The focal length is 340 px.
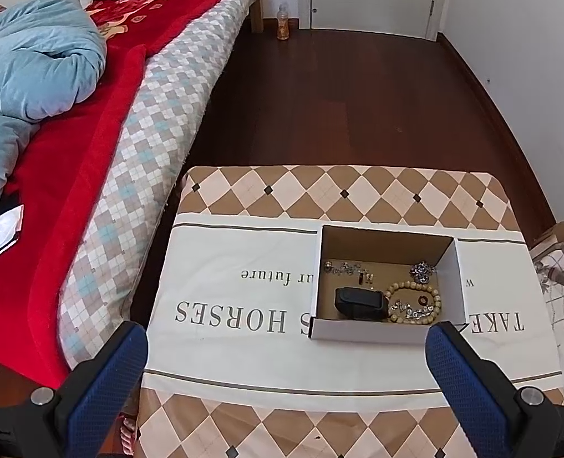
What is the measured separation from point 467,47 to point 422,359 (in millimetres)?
1871

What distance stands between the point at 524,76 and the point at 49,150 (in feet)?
5.336

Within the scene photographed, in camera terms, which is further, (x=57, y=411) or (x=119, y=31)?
(x=119, y=31)

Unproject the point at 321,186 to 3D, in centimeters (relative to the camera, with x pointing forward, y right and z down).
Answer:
(54.0, 6.4, -6.9)

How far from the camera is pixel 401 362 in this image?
37.4 centimetres

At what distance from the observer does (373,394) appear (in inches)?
13.93

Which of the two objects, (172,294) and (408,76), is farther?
(408,76)

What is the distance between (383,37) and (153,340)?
220.9 centimetres

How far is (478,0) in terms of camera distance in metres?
1.273

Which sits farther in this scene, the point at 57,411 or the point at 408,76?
the point at 408,76

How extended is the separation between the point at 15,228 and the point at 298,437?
1.672ft

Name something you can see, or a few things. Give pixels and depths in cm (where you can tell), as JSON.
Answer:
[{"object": "cloth-covered table", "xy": [282, 446], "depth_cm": 32.2}, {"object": "bed", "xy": [71, 180], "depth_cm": 50.0}, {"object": "open cardboard box", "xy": [385, 334], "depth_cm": 36.1}, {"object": "black case", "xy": [360, 303], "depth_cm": 37.0}, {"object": "wooden bead bracelet", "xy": [412, 300]}]

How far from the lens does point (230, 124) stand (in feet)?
4.459

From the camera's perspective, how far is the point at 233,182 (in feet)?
1.807

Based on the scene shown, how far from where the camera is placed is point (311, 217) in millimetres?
505

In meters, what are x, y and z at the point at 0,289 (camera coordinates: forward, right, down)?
(0.377, -0.423, 0.093)

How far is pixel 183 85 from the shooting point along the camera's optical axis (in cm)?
73.5

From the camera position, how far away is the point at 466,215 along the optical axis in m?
0.499
